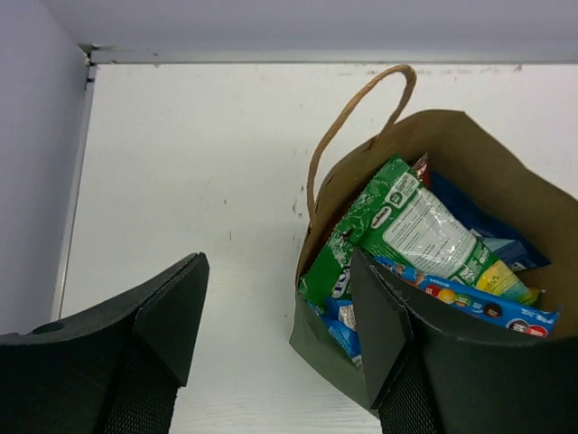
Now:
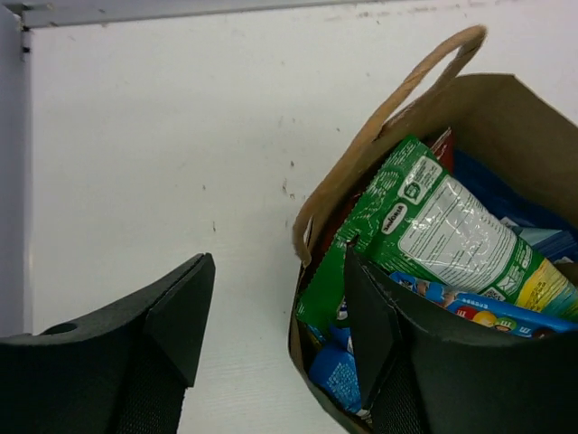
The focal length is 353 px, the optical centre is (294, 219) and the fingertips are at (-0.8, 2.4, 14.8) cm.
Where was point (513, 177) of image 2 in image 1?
[475, 194]
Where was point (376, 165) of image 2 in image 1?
[369, 176]
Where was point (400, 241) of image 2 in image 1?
[384, 234]
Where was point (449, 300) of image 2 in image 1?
[419, 279]
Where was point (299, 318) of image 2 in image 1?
[302, 296]
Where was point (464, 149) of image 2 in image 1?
[440, 172]
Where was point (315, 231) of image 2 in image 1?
[318, 227]
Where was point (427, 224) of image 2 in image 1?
[406, 223]
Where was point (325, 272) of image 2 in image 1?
[324, 257]
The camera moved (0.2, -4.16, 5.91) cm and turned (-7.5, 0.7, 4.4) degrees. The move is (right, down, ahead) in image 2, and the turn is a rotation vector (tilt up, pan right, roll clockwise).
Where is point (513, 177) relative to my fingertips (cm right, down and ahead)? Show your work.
Same point in image 1: (475, 194)
Lens distortion: small
Corrected for the turn = (475, 194) rotated by (7.5, -0.7, -4.4) degrees = (469, 133)
Disparity in x = 469 − 513 = -44 px
Pixels from centre = 469 − 294 = 175 px
Depth = (focal length × move right − pixels from centre × move ahead) / disparity = (353 × 0.2 − 175 × 5.91) / (-44) = (70.6 − 1034.25) / (-44) = -963.65 / (-44) = 21.9 cm
Right of the camera ≈ 13.8 cm
Down from the camera ≈ -2.6 cm
From the fingertips = (right, down, depth) − fingertips = (13.8, -2.6, 21.9) − (-0.8, 2.4, 14.8) = (14.6, -5.0, 7.1) cm
Between the fingers? no
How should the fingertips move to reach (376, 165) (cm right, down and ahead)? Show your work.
Same point in image 1: (369, 176)
Lens distortion: small
Corrected for the turn = (369, 176) rotated by (7.5, -0.7, -4.4) degrees = (361, 123)
Disparity in y = 123 − 165 = -42 px
Pixels from centre = 123 − 219 = -96 px
Depth = (focal length × move down − pixels from centre × move ahead) / disparity = (353 × (-4.16) − (-96) × 5.91) / (-42) = (-1468.48 − (-567.36)) / (-42) = -901.12 / (-42) = 21.5 cm
Right of the camera = (x − centre x) × depth / focal length = (376 − 294) × 21.5 / 353 = 5.0 cm
Down from the camera = (y − centre y) × depth / focal length = (165 − 219) × 21.5 / 353 = -3.3 cm
From the fingertips = (right, down, depth) − fingertips = (5.0, -3.3, 21.5) − (-0.8, 2.4, 14.8) = (5.8, -5.7, 6.7) cm
Between the fingers? no
